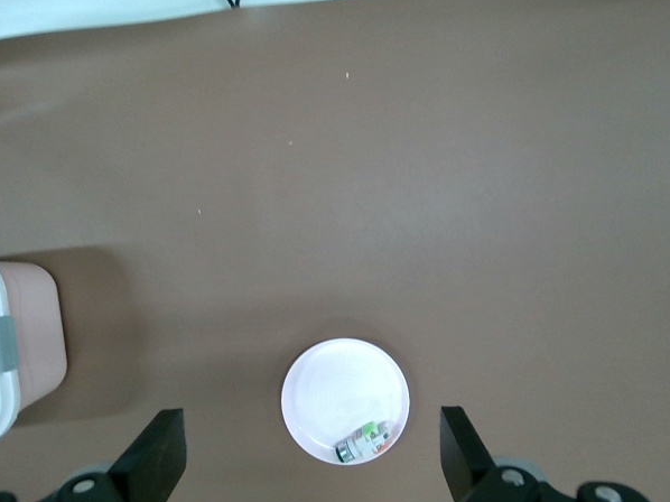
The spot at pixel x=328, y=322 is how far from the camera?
About 25.1 in

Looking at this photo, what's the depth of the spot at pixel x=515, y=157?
About 24.7 in

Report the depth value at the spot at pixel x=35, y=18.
About 25.6 in

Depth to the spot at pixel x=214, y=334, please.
About 25.4 in

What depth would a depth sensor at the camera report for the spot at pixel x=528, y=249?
About 24.7 in

